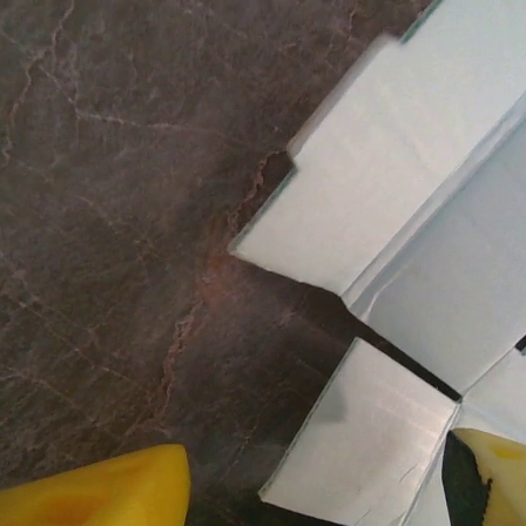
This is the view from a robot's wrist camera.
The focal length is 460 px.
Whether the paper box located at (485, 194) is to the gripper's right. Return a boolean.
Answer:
true
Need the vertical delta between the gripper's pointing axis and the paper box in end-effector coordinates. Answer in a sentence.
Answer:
The up/down offset of the paper box from the tool axis, in the gripper's own frame, is 4.7 cm up.
